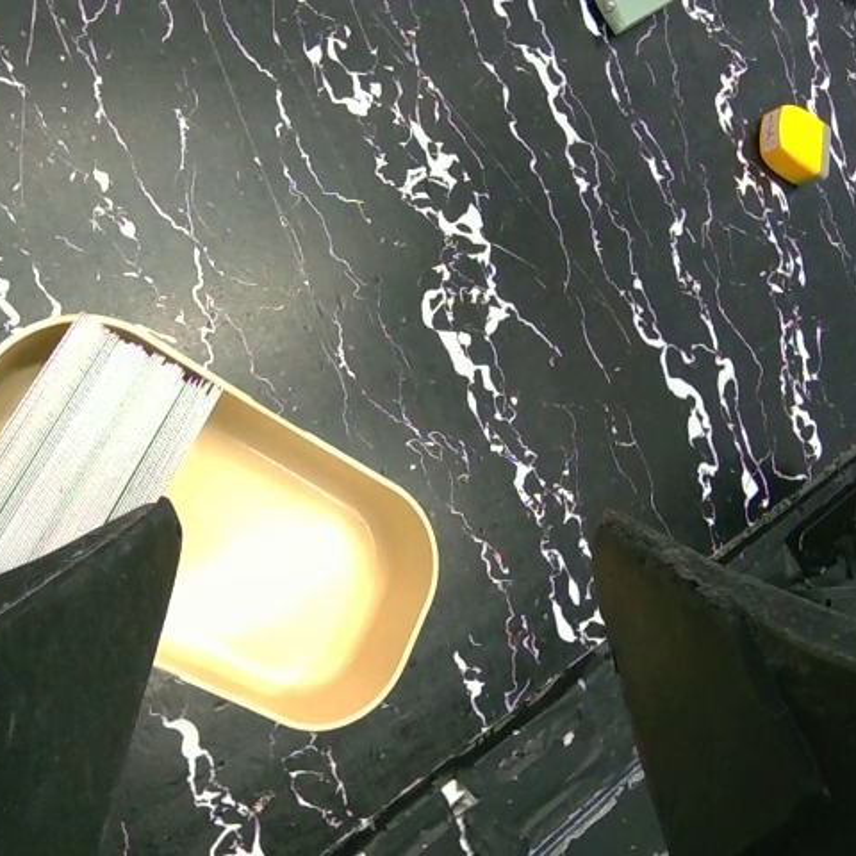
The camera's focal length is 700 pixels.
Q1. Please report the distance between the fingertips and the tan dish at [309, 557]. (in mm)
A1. approx. 168 mm

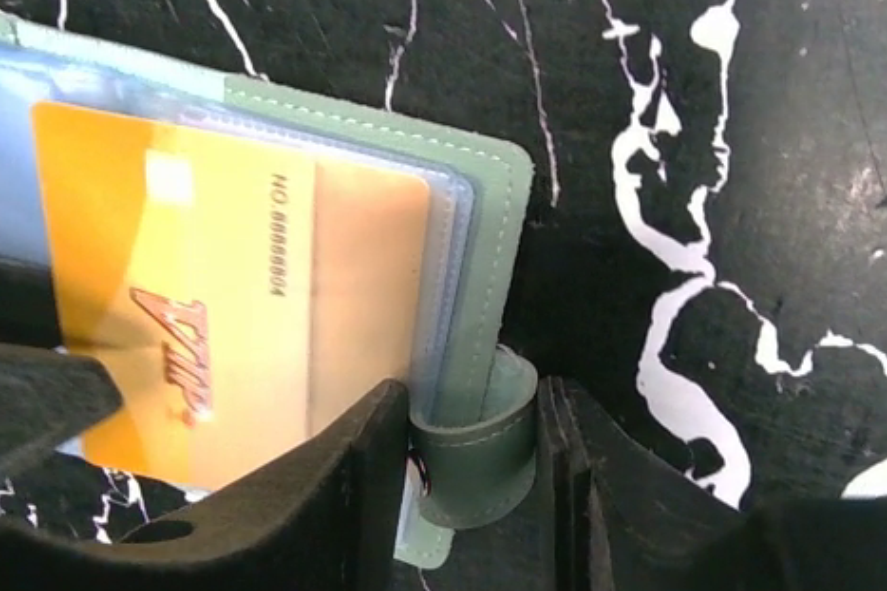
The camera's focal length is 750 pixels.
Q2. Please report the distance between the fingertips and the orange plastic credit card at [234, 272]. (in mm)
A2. approx. 51 mm

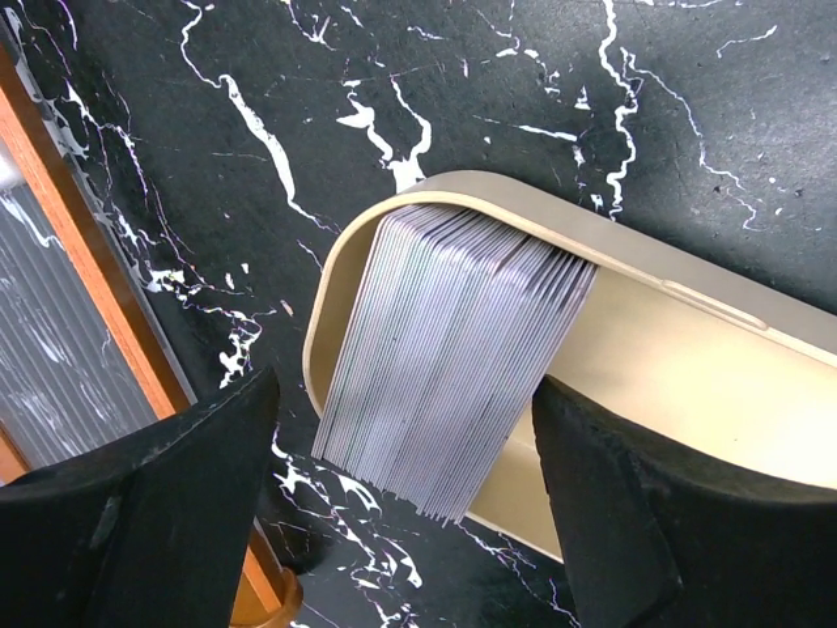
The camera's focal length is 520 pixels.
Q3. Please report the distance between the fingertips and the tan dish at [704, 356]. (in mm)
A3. approx. 100 mm

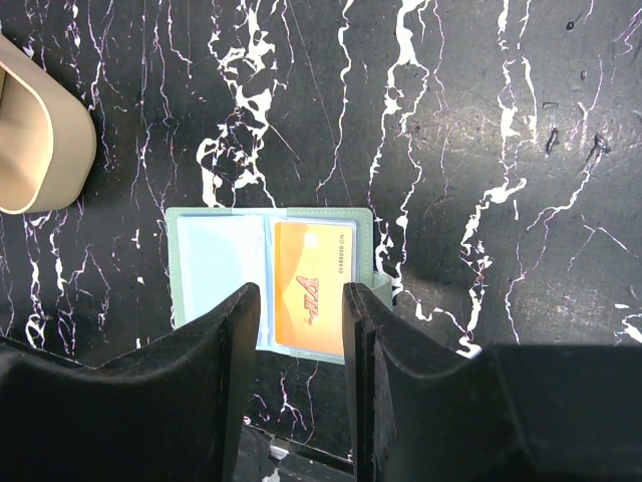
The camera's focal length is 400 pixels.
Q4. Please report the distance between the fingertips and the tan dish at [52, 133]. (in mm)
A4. approx. 238 mm

